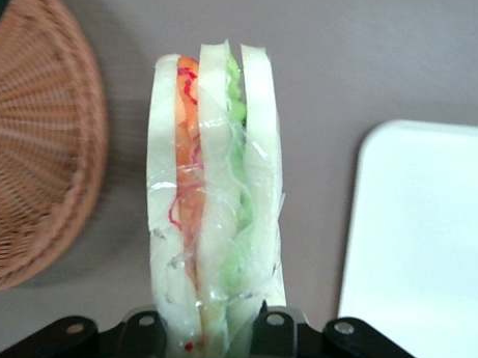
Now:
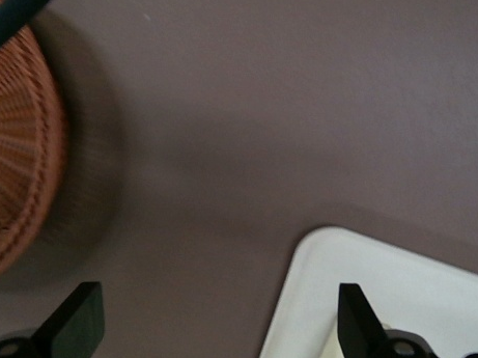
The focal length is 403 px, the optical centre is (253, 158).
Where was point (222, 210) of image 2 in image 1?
hidden
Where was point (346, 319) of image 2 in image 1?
on the gripper
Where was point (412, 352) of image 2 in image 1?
on the gripper
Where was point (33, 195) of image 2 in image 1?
[86, 156]
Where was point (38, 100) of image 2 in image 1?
[71, 50]
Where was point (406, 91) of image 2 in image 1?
out of view
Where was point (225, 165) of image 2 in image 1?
hidden
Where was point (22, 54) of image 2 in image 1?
[41, 5]
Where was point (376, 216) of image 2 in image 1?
[430, 103]
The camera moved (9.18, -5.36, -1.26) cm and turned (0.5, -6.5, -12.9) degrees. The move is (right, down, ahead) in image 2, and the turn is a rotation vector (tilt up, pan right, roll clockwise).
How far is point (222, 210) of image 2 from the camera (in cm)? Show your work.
Match in image 1: hidden, so can't triangulate
Depth by eye: about 36.2 cm
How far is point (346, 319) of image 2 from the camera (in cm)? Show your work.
Match in image 1: it moves with the camera, so can't triangulate
Depth by eye: about 13.3 cm
